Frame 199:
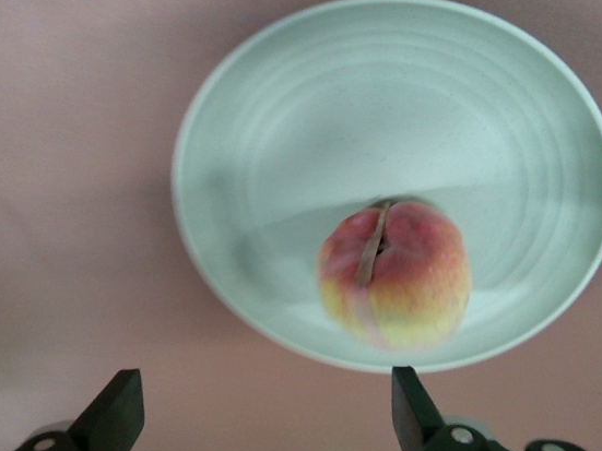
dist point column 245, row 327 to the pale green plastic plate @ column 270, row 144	160 mm
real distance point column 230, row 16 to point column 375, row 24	72 mm
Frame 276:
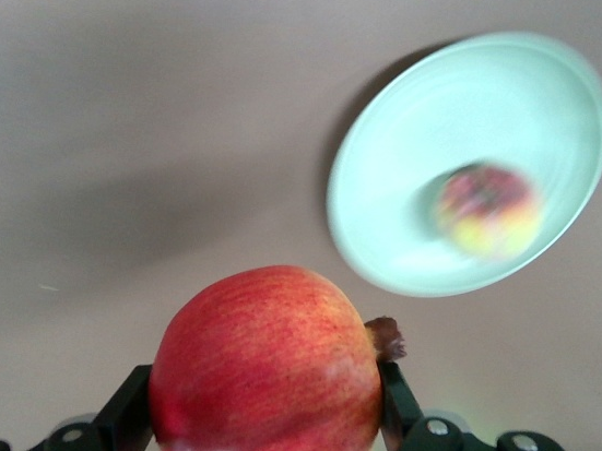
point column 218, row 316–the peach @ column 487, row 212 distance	244 mm
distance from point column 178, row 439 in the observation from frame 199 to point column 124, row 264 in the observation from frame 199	236 mm
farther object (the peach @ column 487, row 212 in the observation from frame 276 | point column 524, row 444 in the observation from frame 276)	the peach @ column 487, row 212 in the observation from frame 276
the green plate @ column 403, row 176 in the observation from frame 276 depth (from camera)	345 mm
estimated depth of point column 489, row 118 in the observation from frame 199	198 mm
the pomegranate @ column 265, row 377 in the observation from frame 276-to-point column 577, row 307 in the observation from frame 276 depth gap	351 mm
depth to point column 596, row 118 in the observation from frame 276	328 mm
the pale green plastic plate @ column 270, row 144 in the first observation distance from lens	229 mm
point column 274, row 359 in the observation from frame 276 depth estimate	119 mm
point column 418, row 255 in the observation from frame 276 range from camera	389 mm
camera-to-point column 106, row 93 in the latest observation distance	291 mm
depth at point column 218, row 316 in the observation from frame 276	128 mm
